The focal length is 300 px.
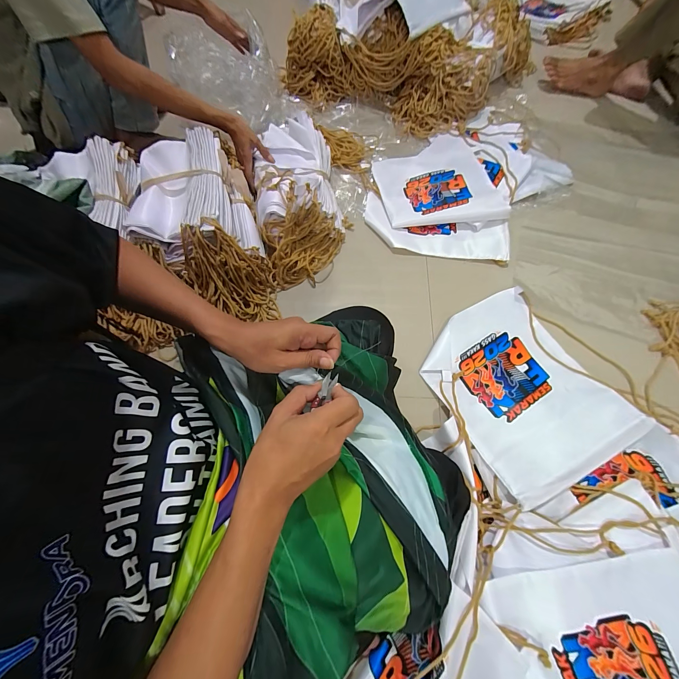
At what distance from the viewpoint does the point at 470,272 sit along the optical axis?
762mm

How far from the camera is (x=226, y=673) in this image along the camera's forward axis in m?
0.26

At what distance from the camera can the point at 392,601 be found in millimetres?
396

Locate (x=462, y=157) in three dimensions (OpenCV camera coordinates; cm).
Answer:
(37.2, -55.0, 89.6)

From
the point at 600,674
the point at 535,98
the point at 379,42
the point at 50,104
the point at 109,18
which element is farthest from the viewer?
the point at 535,98

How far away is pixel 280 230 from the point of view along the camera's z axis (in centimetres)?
73.3

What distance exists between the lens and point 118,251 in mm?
374

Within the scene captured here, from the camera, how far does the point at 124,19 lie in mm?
616

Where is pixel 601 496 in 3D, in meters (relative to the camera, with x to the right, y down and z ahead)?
(0.447, 0.268, 0.506)

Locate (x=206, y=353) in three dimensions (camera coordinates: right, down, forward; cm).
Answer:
(-20.0, 2.1, 44.6)

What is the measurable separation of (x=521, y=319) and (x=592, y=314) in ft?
0.60

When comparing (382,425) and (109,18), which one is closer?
(382,425)

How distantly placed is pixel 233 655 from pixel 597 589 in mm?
535

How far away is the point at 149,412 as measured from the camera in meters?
0.28

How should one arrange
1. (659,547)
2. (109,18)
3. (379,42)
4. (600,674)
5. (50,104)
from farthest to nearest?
1. (379,42)
2. (50,104)
3. (109,18)
4. (659,547)
5. (600,674)

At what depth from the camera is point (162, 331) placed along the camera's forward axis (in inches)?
26.66

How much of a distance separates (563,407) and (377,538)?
1.506 ft

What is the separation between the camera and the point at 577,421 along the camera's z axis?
56.8 cm

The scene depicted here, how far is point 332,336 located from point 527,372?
517 millimetres

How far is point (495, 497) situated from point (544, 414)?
0.19m

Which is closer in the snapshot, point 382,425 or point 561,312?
point 382,425

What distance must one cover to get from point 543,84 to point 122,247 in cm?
144.8
